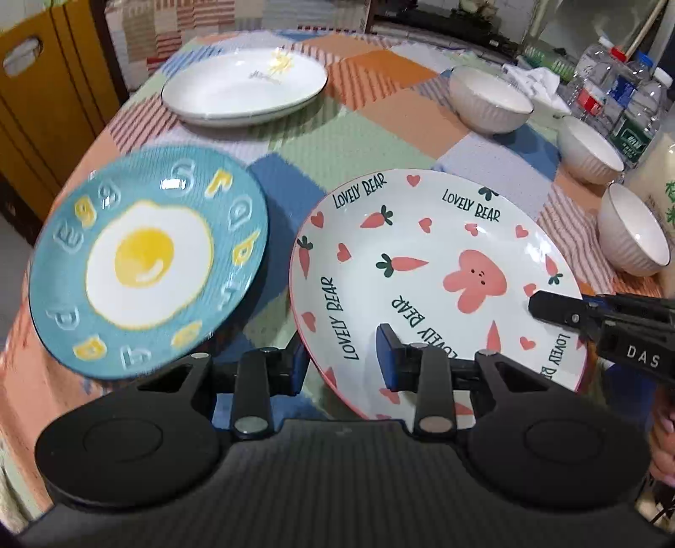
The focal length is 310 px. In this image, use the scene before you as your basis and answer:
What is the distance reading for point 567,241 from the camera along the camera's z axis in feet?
0.896

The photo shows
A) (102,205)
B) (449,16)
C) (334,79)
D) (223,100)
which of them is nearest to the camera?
(102,205)

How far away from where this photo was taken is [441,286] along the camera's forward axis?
0.631 feet

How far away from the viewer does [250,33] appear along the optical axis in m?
0.495

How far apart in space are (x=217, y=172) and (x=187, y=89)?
0.192 meters

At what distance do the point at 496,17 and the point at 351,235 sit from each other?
1.843 m

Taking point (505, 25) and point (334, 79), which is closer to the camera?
point (334, 79)

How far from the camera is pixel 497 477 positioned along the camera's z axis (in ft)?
0.137

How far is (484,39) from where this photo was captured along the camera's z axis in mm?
1111

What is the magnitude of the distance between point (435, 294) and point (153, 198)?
0.768ft

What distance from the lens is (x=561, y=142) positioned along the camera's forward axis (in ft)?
1.095

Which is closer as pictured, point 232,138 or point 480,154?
point 232,138

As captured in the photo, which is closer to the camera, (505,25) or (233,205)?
(233,205)

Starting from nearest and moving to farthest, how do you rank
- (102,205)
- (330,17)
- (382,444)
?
1. (382,444)
2. (102,205)
3. (330,17)

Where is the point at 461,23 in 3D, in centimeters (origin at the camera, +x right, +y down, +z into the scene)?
(56.0, -112.1, 108.6)

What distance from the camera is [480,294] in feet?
0.629

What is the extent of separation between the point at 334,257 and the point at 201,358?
0.108m

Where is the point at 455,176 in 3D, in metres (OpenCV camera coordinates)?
(0.082, -0.062, 0.215)

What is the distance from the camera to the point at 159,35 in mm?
933

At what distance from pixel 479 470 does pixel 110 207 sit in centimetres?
29.6

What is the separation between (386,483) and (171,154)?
10.99 inches

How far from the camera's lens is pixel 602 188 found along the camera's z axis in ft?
1.157

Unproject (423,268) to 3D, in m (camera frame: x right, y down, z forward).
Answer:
(0.052, 0.005, 0.197)
